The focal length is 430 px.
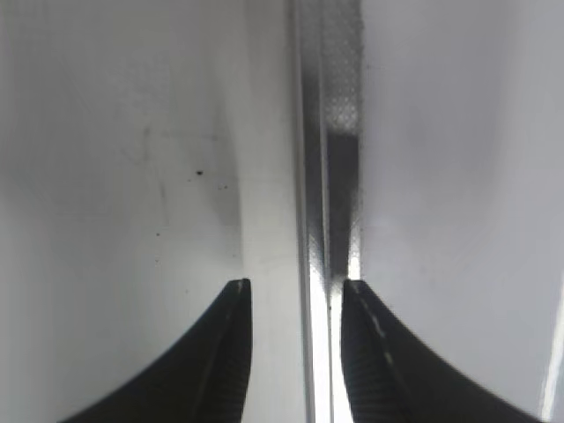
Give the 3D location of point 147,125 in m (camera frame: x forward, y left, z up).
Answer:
(0.121, 0.037, 0.020)

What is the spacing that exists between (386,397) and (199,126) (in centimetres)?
8.3

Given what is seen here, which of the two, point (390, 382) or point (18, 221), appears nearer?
point (390, 382)

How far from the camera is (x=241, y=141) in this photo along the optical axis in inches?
4.84

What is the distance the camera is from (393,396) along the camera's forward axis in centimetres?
6.8

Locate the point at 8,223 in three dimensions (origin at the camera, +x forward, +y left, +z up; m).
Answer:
(0.129, 0.081, -0.008)

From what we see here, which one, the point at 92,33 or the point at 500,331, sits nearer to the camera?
the point at 92,33

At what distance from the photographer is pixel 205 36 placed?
11.4cm

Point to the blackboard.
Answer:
(329, 133)

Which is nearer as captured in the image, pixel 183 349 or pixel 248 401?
pixel 183 349

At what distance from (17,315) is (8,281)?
12 mm

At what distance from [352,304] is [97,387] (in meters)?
0.100

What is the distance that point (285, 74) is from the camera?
11.8 cm

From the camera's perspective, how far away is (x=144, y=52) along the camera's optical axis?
11.5 centimetres

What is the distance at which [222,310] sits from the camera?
9.7 centimetres

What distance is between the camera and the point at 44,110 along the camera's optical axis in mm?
119

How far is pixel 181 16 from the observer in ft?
0.368

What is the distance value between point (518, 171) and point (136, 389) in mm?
115
